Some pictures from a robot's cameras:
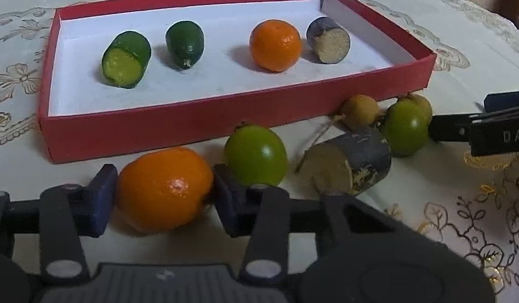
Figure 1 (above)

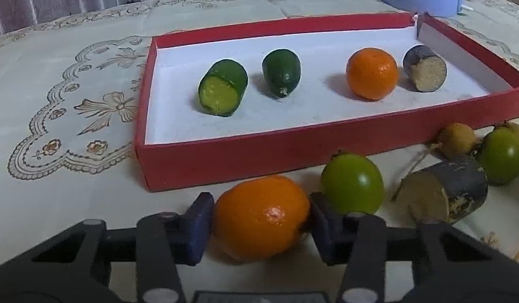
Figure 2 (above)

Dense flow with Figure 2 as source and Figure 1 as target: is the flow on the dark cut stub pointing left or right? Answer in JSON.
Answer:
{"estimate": "left"}
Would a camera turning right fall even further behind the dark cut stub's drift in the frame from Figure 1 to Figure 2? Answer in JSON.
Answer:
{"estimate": "no"}
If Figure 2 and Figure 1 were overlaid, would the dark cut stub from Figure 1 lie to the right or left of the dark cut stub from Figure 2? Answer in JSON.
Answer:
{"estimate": "left"}
